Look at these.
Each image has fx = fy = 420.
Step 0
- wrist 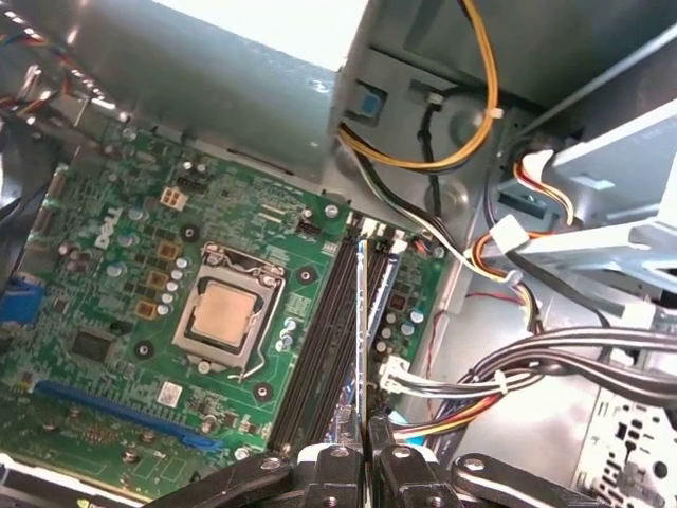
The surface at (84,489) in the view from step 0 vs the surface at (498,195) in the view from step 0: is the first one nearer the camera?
yes

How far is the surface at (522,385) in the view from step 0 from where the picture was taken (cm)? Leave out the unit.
20.9

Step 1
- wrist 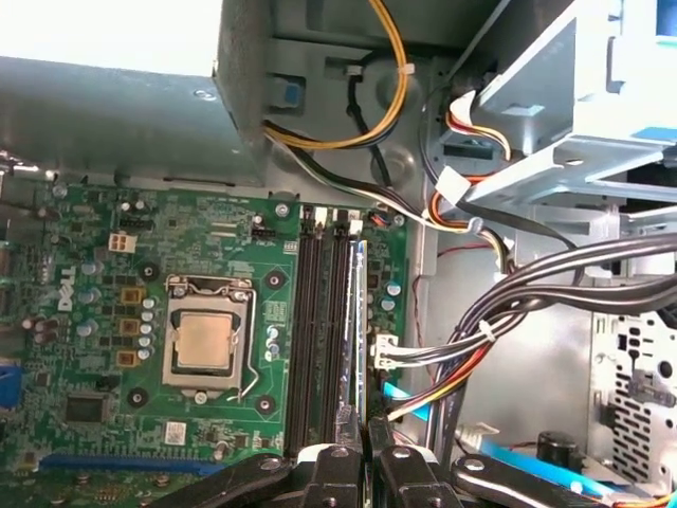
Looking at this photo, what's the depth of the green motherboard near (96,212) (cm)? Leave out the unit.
25.1

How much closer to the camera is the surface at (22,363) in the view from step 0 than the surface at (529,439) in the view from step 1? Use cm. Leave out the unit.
4.7

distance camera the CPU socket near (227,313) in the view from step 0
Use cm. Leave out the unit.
25.1

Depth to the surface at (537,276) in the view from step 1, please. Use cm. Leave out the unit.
20.3

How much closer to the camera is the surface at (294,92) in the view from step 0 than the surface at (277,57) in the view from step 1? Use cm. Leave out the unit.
12.5

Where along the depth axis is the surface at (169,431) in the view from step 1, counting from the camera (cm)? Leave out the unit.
24.9

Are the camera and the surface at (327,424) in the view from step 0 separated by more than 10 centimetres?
yes

